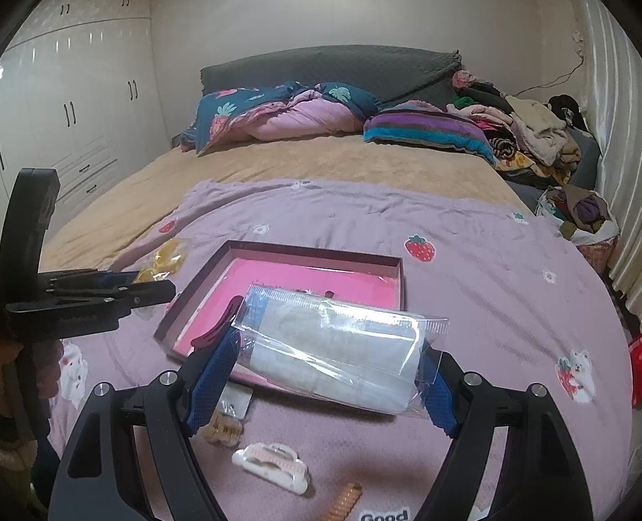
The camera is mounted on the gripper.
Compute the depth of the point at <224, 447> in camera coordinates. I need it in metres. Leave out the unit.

0.203

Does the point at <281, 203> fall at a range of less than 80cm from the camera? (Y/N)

Y

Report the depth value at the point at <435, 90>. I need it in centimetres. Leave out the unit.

144.9

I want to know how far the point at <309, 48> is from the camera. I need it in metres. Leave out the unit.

1.534

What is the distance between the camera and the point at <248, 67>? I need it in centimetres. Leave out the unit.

162.7

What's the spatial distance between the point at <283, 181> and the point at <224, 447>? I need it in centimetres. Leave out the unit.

64.2

